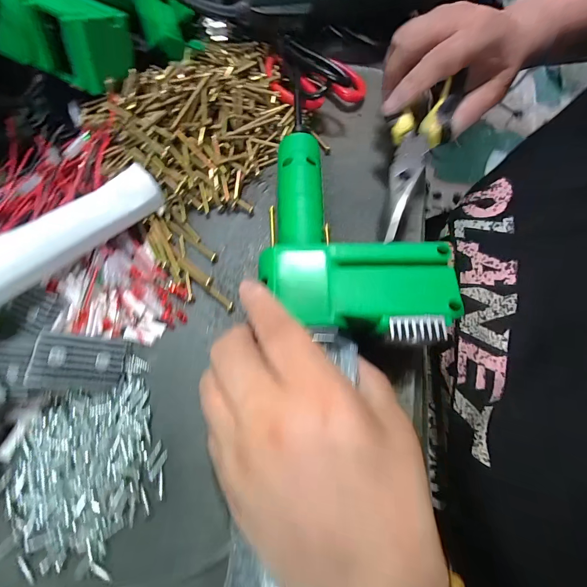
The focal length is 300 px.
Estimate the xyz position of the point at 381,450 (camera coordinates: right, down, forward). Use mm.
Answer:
(34, 61, 121)

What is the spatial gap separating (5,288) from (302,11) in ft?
1.120

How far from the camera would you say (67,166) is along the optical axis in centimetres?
22.5

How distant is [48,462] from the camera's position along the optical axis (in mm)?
170

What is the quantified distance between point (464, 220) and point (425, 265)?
74 millimetres

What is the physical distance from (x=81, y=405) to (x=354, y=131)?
325mm

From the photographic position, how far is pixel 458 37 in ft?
0.709

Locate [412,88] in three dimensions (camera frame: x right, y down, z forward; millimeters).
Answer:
(89, -155, 222)

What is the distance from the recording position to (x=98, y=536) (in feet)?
0.532

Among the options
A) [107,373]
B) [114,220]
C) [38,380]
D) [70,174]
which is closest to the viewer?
[38,380]

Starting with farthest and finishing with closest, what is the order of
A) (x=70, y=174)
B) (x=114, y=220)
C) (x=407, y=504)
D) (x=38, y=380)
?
(x=70, y=174)
(x=114, y=220)
(x=38, y=380)
(x=407, y=504)

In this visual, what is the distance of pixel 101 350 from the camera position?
181 millimetres

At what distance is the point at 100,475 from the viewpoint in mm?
170

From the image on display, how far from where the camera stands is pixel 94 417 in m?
0.180

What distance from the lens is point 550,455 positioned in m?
0.219

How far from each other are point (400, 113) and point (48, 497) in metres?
0.345

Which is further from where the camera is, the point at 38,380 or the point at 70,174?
the point at 70,174

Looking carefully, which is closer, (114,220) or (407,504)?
(407,504)

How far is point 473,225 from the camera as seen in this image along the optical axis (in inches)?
8.38

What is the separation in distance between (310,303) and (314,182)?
0.095 meters

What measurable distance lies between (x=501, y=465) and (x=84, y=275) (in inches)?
12.58

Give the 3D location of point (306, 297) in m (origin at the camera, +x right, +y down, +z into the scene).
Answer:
(0.007, 0.001, 0.168)
